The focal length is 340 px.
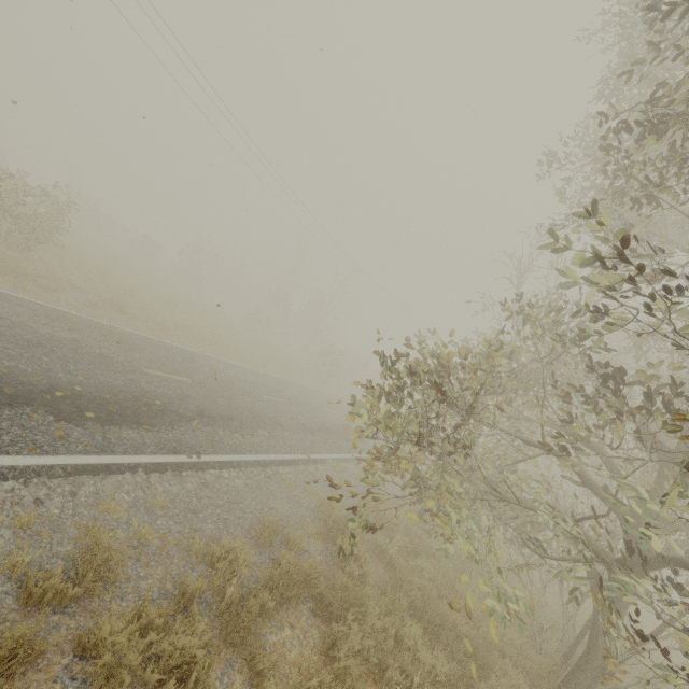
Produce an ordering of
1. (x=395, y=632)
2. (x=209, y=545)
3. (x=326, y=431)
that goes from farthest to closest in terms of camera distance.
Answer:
(x=326, y=431)
(x=395, y=632)
(x=209, y=545)

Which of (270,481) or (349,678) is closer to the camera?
(349,678)

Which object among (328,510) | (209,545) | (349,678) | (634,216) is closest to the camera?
(349,678)

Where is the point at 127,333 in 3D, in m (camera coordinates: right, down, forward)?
(-7.35, -0.38, 11.68)

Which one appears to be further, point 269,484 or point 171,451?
point 269,484

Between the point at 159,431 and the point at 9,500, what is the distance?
296cm

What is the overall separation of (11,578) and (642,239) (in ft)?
20.5

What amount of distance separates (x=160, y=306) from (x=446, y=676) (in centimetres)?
2005

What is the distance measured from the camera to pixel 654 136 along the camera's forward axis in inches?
130

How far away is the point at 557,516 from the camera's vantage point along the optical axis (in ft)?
17.9

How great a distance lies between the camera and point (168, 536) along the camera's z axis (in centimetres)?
502

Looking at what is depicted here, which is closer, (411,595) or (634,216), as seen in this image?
(411,595)

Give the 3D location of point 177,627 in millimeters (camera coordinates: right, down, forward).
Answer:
(-1707, 2882, 3514)

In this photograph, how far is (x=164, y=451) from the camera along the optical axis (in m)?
6.59

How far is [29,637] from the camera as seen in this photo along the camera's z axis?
2857 millimetres

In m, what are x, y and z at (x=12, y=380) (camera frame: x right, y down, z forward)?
(-5.61, 0.61, 5.82)

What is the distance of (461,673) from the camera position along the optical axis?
5.65 m

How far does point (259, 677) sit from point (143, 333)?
12295 mm

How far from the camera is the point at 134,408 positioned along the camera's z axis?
23.9ft

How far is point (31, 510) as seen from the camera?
165 inches

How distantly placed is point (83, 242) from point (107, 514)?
87.2 ft
